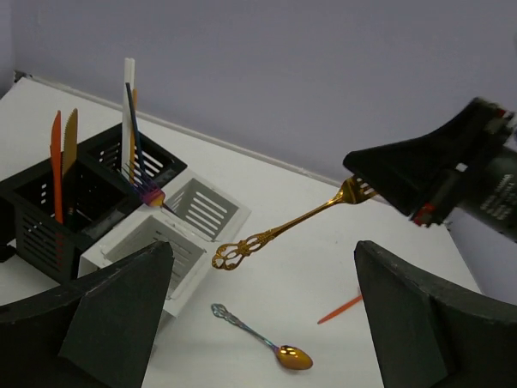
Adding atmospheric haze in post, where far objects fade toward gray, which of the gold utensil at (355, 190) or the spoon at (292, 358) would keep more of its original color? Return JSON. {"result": "the gold utensil"}
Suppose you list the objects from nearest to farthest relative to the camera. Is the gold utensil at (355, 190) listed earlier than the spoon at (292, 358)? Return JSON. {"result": "yes"}
